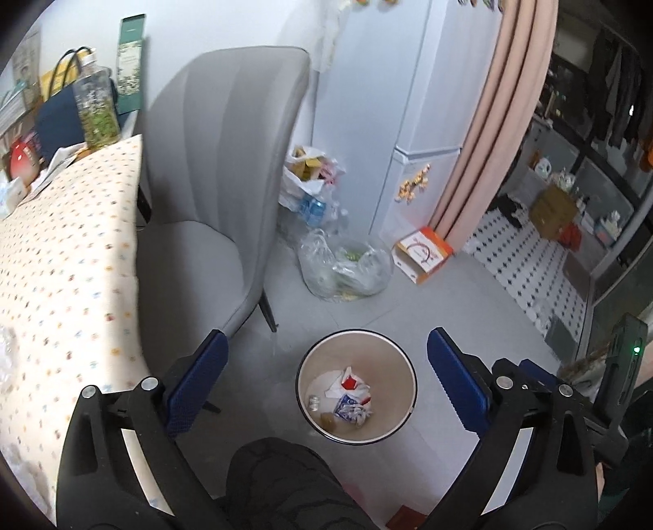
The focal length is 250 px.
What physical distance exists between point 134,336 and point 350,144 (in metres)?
0.962

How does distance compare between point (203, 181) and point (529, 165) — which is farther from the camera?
point (529, 165)

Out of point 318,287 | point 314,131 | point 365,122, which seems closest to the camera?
point 365,122

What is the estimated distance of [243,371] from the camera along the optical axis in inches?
31.56

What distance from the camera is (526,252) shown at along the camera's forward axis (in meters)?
1.478

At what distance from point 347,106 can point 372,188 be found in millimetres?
345

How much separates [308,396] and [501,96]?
1.282 meters

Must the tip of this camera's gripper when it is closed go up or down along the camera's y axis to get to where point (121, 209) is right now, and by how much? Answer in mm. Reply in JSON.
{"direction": "up", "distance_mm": 100}

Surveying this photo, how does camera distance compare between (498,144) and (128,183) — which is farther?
(498,144)

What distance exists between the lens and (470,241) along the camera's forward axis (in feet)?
4.683

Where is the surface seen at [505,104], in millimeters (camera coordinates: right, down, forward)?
(721, -629, 665)

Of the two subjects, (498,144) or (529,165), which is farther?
(529,165)

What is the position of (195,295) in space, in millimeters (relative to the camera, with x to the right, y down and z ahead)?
(-284, 75, 489)

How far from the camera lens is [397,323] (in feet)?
3.291

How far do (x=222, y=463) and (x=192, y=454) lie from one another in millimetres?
109

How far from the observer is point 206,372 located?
84 mm

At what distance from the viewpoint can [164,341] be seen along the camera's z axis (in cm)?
41.4

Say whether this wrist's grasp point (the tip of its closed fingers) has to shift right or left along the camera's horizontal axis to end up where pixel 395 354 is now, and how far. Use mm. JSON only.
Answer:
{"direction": "right", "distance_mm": 149}

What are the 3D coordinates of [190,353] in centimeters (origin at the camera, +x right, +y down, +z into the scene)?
(-26.2, 17.8, 41.2)

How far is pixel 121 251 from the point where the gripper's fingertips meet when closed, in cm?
23.2

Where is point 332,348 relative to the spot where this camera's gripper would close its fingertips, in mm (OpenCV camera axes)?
(14, 162, 410)

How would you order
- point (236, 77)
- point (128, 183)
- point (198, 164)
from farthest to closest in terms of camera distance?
point (198, 164), point (236, 77), point (128, 183)

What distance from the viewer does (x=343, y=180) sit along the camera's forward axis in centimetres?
105.8

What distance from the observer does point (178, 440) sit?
58.3 centimetres

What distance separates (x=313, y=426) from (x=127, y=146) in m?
0.623

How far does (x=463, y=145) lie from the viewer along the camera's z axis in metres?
0.921

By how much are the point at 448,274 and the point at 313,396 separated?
950mm
